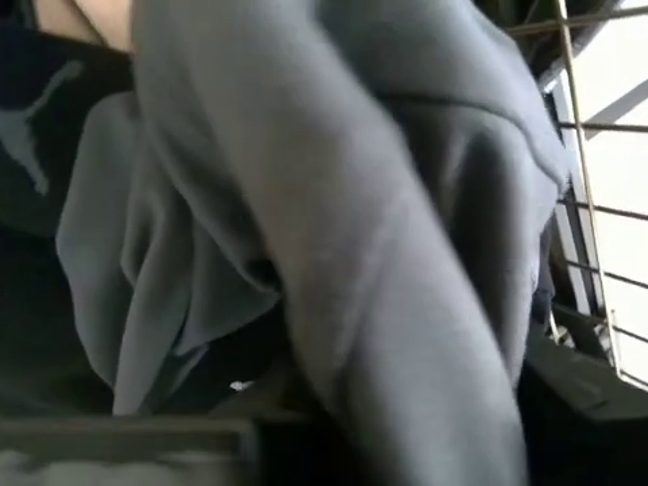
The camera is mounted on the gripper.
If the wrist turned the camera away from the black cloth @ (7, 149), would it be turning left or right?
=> right
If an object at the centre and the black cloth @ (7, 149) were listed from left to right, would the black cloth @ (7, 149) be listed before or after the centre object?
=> before
